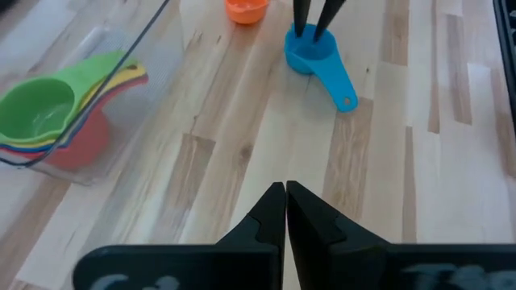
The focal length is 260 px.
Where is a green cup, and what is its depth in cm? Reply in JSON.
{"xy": [40, 104], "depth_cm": 26.5}
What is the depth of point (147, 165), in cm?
29.0
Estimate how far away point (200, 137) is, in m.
0.31
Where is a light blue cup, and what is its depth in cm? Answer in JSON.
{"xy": [312, 56], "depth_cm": 32.4}
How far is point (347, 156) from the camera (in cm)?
30.9
